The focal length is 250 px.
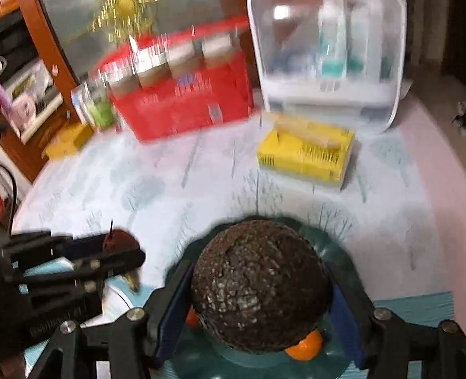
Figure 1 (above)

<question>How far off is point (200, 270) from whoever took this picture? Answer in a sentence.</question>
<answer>From where the picture was taken, point (200, 270) is about 10.2 centimetres away.</answer>
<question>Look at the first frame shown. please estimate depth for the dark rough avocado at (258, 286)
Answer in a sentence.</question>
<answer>The dark rough avocado at (258, 286) appears at a camera distance of 8.5 centimetres.</answer>
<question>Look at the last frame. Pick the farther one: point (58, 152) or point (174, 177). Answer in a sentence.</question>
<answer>Of the pair point (58, 152) and point (174, 177), the one farther out is point (58, 152).</answer>
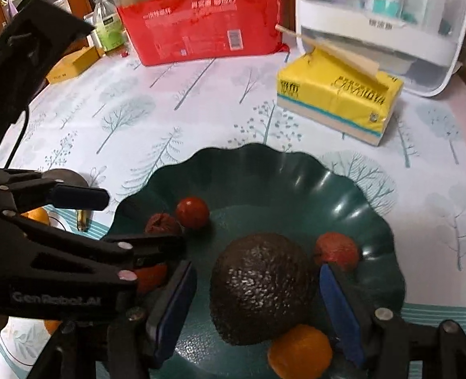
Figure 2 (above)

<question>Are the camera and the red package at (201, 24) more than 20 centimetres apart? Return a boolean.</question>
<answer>True</answer>
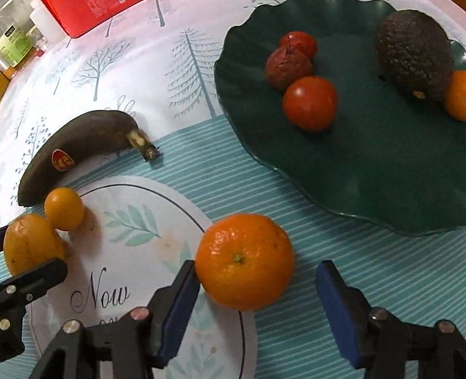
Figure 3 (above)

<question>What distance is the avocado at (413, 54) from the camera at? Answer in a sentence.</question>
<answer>The distance between the camera and the avocado at (413, 54) comes out to 10.7 centimetres.</answer>
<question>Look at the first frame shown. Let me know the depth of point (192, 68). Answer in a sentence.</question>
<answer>Point (192, 68) is at a depth of 40.9 centimetres.</answer>
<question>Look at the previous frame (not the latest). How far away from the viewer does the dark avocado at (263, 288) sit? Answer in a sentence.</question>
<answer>The z-distance from the camera to the dark avocado at (263, 288) is 11.7 centimetres.</answer>
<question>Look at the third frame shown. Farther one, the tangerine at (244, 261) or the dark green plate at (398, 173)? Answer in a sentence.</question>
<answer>Checking the tangerine at (244, 261) against the dark green plate at (398, 173), the farther from the camera turns out to be the dark green plate.</answer>
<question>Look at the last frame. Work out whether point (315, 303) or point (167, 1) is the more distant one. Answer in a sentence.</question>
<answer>Of point (315, 303) and point (167, 1), the one with the larger depth is point (167, 1).</answer>
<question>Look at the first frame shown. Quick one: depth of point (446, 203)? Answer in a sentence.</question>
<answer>The distance between the camera and point (446, 203) comes out to 27.0 centimetres.</answer>
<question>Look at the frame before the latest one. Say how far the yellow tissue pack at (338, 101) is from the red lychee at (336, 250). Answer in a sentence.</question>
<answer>The yellow tissue pack at (338, 101) and the red lychee at (336, 250) are 15.9 centimetres apart.</answer>
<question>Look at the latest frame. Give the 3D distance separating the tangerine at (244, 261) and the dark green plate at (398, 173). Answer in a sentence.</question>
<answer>Going straight from the tangerine at (244, 261) to the dark green plate at (398, 173) covers 10.5 centimetres.</answer>
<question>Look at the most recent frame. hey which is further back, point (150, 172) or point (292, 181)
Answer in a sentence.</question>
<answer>Out of point (150, 172) and point (292, 181), the one further from the camera is point (150, 172).</answer>
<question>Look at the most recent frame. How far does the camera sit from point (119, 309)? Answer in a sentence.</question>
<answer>The range from the camera to point (119, 309) is 13.1 centimetres.</answer>
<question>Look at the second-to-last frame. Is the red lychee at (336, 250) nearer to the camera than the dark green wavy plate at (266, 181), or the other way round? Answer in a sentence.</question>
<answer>Of the dark green wavy plate at (266, 181) and the red lychee at (336, 250), nearest the camera position is the red lychee.</answer>
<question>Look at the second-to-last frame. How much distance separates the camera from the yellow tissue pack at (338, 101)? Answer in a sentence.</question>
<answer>The distance between the lens and the yellow tissue pack at (338, 101) is 22.6 centimetres.</answer>
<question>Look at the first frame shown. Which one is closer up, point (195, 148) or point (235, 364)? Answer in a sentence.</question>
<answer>Comparing point (195, 148) and point (235, 364), the smaller distance from the camera belongs to point (235, 364).</answer>
